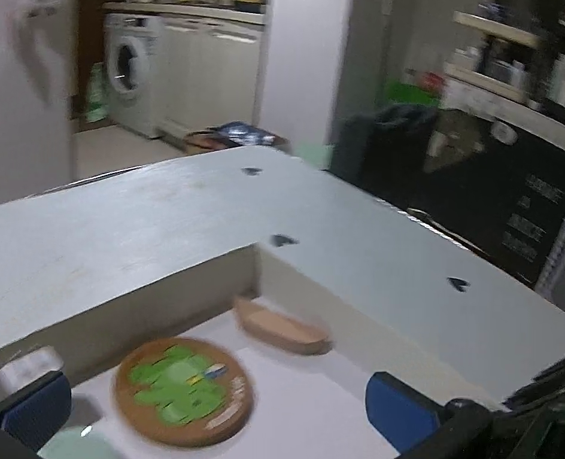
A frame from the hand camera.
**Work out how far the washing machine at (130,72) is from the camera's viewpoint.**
8.8 feet

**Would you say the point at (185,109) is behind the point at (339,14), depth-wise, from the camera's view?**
yes

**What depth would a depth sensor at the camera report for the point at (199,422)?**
0.9 feet

